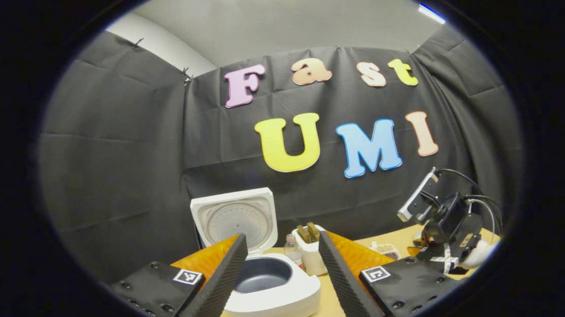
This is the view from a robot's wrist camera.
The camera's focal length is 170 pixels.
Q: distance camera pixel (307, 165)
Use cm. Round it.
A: Depth: 84 centimetres.
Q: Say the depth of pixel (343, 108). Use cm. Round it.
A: Close to 86 centimetres.
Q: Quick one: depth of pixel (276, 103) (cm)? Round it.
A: Close to 91 centimetres.
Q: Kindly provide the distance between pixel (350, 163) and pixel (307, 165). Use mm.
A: roughly 234 millimetres
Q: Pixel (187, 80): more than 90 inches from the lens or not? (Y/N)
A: N
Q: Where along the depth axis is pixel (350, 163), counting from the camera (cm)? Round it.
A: Maybe 82 centimetres.
